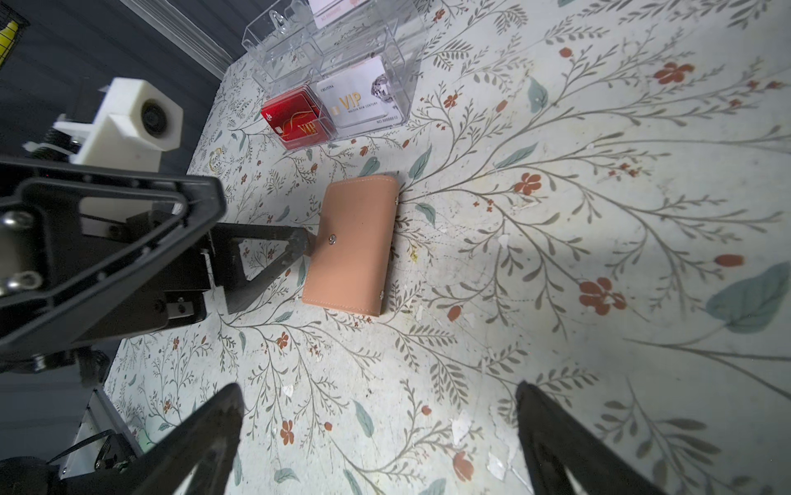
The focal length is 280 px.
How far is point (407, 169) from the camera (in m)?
0.251
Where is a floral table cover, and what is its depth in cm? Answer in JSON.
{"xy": [589, 152], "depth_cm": 16.9}
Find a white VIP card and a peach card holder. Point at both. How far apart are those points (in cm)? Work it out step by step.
White VIP card: pixel (355, 93), depth: about 27.3 cm
Peach card holder: pixel (347, 272), depth: about 21.5 cm
Offset across the image: about 15.8 cm
Depth offset = 27.3 - 21.5 = 5.8 cm
Straight-line distance = sqrt(offset across the image^2 + depth offset^2) = sqrt(15.8^2 + 5.8^2) = 16.8 cm
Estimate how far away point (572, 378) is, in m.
0.142
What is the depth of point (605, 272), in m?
0.147
